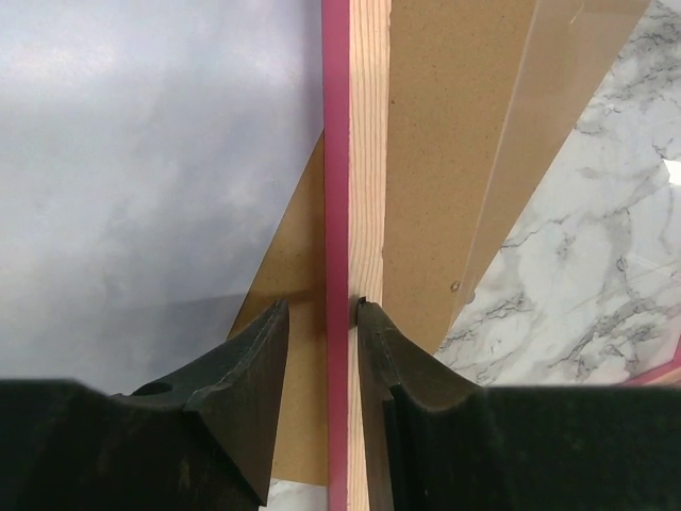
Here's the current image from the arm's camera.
Please identify which of the spot at (663, 287) and the spot at (520, 196) is nearest the camera.
=> spot at (520, 196)
What's the length of the vector from the spot at (520, 196) to the spot at (332, 384) in cm? Leave out the unit.
=> 12.6
The spot at (381, 487) is less than 16 cm from camera, true? Answer yes or no.
=> yes
How much distance separates the camera from the spot at (553, 66) in cm? Leave out the unit.
=> 18.6
